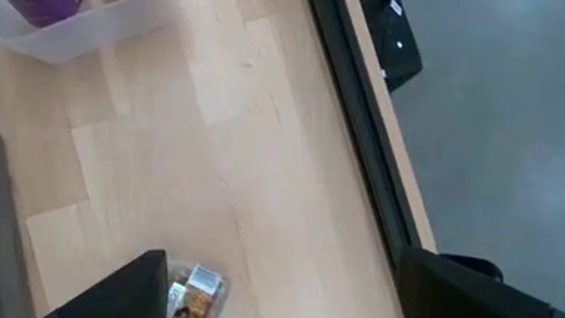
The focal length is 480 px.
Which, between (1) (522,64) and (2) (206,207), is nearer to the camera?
(2) (206,207)

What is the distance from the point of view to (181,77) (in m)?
0.355

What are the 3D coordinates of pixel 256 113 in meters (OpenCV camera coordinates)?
(-0.020, -0.033, 0.359)

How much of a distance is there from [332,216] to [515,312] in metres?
0.279

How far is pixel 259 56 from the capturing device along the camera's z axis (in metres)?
0.366

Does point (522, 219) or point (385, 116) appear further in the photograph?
point (522, 219)

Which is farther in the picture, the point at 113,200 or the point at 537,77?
the point at 537,77

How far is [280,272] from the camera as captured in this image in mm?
344

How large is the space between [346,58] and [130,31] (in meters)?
0.157

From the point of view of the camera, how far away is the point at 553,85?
1.368m

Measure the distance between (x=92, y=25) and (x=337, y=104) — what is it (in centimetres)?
18.0

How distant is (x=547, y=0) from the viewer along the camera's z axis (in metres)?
1.411

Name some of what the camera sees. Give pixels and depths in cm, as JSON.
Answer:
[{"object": "small jar", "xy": [195, 298], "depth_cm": 29.3}]

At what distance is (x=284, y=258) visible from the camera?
34.6cm

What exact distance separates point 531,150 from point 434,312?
1.382 metres

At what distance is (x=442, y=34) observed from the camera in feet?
4.418

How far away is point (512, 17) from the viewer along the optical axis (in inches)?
54.55

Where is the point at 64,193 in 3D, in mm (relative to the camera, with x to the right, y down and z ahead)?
(-156, 24, 330)
